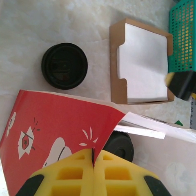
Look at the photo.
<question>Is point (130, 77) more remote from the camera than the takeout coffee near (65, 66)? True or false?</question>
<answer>true</answer>
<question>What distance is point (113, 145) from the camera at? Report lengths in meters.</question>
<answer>0.249 m</answer>
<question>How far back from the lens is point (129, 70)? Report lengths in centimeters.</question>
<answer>41.6 cm</answer>
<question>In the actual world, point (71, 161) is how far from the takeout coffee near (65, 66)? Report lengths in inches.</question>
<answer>10.6 in</answer>
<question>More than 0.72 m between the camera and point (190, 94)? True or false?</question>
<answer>false</answer>
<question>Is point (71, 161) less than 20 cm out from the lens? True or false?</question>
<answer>true</answer>
